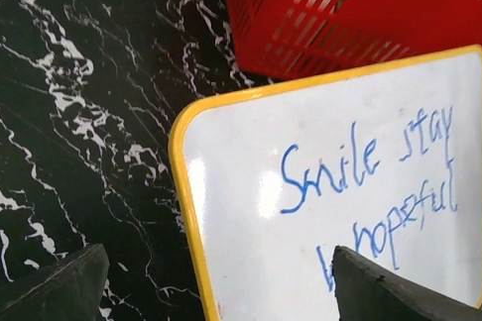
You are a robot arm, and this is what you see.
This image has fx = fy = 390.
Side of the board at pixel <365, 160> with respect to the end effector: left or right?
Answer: right
